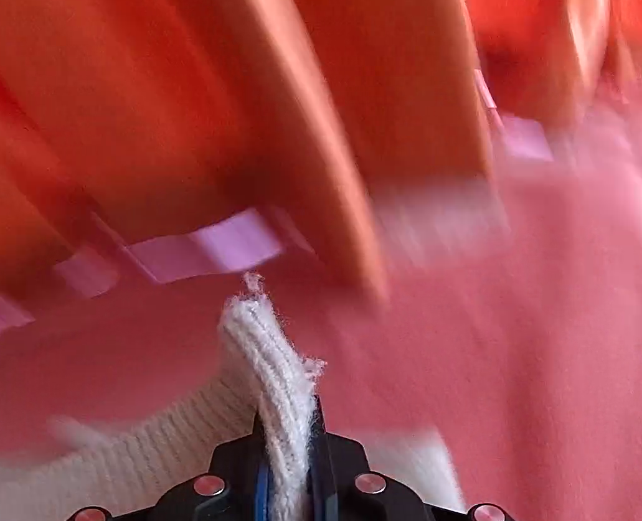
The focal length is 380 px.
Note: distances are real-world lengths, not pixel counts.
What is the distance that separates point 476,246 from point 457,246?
0.01 meters

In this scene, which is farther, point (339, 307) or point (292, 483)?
point (339, 307)

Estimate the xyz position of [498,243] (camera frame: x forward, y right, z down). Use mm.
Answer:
(200, 100, -12)

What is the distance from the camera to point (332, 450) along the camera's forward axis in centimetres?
9.3

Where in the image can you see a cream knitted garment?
[160, 457]

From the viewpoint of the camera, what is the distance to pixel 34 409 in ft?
0.62

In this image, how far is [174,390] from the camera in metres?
0.18

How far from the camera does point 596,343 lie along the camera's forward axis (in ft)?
0.46

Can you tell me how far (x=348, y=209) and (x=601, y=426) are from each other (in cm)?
14.7

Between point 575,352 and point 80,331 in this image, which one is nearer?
point 575,352

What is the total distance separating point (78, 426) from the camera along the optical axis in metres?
0.17

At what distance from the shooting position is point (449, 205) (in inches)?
9.14

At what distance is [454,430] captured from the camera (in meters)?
0.13

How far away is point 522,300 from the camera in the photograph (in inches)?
6.66

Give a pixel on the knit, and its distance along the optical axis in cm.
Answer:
(266, 352), 11.6 cm

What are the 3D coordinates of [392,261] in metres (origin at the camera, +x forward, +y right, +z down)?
(0.208, 0.039, 0.000)

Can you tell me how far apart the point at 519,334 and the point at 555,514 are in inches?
3.24

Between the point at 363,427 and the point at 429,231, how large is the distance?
12.2cm

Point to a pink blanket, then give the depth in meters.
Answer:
[565,364], 0.139 meters

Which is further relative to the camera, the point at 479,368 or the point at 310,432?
the point at 479,368
